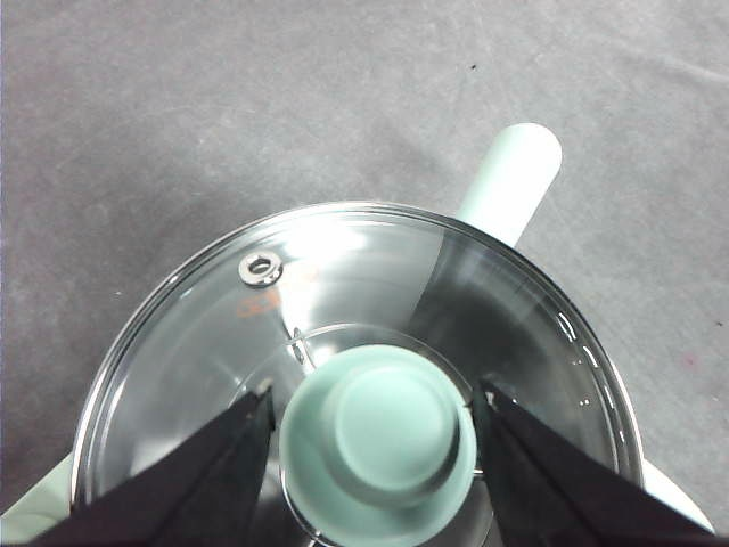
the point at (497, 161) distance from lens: 0.225 m.
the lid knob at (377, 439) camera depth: 0.108 m.
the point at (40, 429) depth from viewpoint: 0.271 m.
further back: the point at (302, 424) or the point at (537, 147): The point at (537, 147).
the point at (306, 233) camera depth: 0.169 m.
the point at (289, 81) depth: 0.377 m.
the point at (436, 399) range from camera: 0.113 m.
